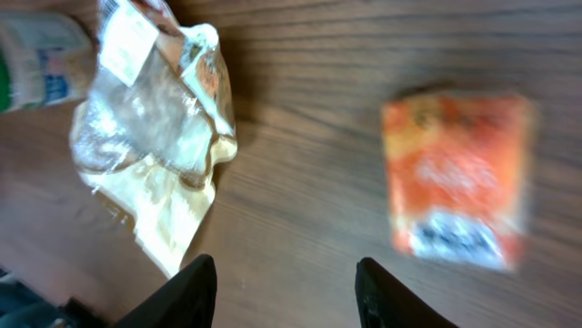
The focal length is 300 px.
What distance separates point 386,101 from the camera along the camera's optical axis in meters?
0.149

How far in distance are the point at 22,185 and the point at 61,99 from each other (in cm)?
26.2

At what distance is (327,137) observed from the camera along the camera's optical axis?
0.170 metres

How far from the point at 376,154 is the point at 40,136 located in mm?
361

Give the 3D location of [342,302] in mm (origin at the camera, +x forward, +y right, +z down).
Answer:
(210, 39, 100)

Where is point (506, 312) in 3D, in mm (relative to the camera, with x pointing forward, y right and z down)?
(159, 119, 81)

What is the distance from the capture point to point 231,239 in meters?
0.240

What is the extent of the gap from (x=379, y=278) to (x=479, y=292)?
0.127 metres

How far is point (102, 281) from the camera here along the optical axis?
38.6 centimetres

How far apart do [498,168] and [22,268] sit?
2.355ft

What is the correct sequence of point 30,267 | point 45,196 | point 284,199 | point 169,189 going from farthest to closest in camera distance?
point 30,267 > point 45,196 > point 169,189 > point 284,199

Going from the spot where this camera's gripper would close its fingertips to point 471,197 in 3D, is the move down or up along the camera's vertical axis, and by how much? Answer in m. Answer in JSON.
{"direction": "up", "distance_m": 0.021}

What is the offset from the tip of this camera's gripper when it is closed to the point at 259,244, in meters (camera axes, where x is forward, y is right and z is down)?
(0.132, -0.022, 0.028)

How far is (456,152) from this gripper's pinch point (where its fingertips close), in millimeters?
82

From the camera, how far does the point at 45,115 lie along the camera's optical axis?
0.301 metres

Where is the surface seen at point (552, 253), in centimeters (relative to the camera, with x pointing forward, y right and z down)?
(13.9, 12.6, 4.3)

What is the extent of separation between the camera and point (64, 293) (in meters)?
0.473

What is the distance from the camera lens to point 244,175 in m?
0.209

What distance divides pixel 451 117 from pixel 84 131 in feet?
0.795

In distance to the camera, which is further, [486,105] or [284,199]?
[284,199]

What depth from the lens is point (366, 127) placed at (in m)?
0.158

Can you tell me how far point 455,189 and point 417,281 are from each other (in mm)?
81

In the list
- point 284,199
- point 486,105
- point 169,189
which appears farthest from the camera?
point 169,189

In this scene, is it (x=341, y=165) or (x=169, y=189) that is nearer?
(x=341, y=165)

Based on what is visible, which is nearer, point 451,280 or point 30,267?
point 451,280

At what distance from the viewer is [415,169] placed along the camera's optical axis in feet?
0.421

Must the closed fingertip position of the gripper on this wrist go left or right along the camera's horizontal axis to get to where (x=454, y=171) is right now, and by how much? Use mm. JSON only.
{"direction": "right", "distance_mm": 69}
